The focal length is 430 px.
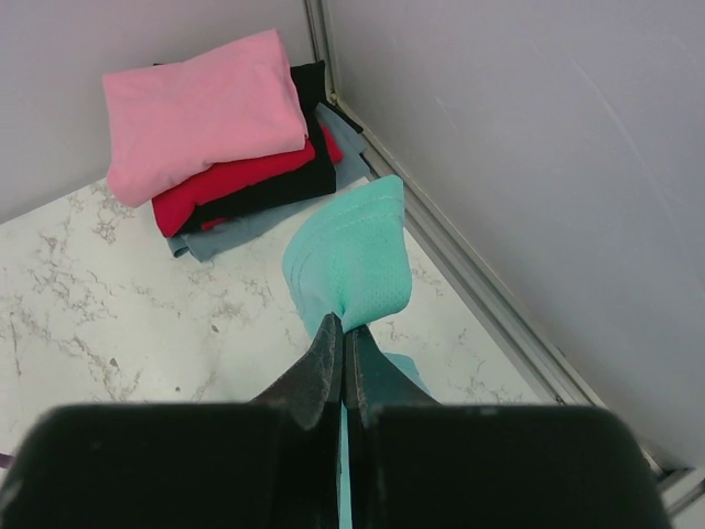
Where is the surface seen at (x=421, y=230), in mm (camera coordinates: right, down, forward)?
(95, -46, 577)

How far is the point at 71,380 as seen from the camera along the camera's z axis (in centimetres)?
51.5

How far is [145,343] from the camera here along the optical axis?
0.529m

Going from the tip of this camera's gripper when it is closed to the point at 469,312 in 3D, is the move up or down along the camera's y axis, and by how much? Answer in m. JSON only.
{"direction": "down", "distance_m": 0.035}

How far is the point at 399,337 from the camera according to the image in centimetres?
50.1

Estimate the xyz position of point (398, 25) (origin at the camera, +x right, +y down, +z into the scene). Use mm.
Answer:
(55, -273, 487)

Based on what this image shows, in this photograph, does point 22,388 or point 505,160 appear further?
point 22,388

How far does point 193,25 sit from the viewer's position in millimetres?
593

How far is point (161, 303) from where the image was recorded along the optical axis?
556 millimetres

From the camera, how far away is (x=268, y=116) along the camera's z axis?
502 millimetres

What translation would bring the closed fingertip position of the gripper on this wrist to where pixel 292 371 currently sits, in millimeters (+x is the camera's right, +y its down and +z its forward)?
(-11, 3, -54)

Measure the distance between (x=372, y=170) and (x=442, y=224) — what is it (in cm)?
14.7

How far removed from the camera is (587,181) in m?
0.343

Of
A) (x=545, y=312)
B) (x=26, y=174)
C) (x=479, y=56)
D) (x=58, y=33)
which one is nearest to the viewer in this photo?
(x=479, y=56)

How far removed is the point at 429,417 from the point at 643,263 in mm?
372

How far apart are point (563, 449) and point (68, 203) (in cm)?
78.6

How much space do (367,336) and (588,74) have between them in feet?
0.926

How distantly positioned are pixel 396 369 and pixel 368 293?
0.042m

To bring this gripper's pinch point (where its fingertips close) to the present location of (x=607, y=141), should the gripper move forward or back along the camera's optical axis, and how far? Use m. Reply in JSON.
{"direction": "forward", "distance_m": 0.159}

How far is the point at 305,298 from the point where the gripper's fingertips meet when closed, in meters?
0.018

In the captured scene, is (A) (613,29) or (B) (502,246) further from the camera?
(B) (502,246)

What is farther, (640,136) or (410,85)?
(410,85)

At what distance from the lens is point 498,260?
1.749ft

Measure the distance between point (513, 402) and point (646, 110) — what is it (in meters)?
0.305

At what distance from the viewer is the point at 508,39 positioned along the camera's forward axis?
347 millimetres

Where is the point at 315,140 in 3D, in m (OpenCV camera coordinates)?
(-0.044, -0.160, 0.551)

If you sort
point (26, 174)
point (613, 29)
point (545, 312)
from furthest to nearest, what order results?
1. point (26, 174)
2. point (545, 312)
3. point (613, 29)
